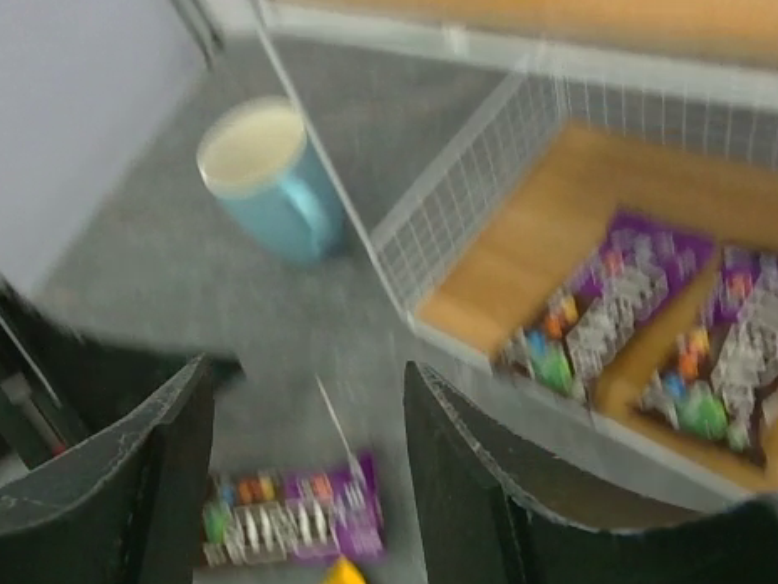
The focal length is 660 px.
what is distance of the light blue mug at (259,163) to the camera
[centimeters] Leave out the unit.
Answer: 49.6
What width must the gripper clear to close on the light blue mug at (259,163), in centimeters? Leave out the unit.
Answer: 7.3
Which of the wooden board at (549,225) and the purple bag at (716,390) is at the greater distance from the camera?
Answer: wooden board
